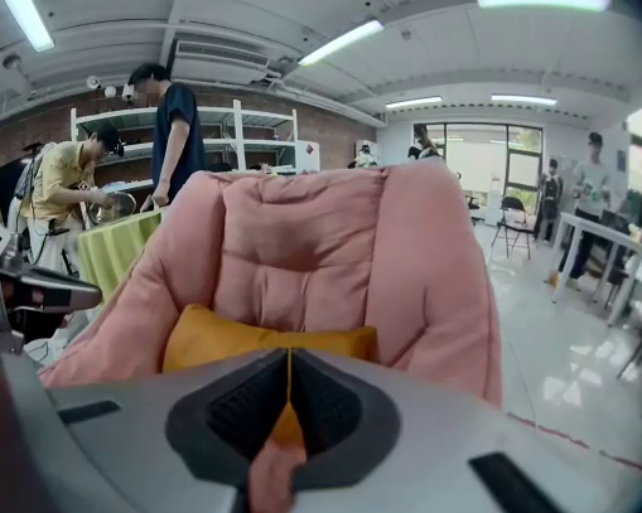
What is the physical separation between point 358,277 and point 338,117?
4838 mm

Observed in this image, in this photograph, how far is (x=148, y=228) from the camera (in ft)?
2.569

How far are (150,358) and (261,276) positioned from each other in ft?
0.921

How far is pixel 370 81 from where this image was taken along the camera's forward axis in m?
2.918

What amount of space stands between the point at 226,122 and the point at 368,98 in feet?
9.888

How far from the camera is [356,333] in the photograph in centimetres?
27.6

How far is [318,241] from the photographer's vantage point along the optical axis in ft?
1.192

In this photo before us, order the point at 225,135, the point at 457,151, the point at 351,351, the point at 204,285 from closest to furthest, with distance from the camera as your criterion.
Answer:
1. the point at 351,351
2. the point at 204,285
3. the point at 225,135
4. the point at 457,151

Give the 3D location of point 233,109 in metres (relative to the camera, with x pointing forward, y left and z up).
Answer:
(1.860, 1.032, 1.863)

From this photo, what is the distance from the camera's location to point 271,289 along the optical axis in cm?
39.1

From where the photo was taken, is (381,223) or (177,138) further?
(177,138)

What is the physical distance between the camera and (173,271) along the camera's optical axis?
334 millimetres

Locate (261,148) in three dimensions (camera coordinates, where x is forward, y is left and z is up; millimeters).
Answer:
(2594, 874, 1679)

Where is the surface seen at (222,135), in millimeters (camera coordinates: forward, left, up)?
(2273, 1395, 1795)

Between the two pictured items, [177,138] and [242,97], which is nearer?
[177,138]

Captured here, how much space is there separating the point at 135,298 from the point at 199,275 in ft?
0.476

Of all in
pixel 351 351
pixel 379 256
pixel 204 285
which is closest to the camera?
pixel 351 351

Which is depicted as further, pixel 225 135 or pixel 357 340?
pixel 225 135

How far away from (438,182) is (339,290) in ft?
0.847

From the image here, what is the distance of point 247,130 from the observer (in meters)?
2.533

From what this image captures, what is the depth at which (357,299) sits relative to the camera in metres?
0.341

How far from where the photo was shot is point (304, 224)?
0.362 m

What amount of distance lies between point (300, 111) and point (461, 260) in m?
4.117
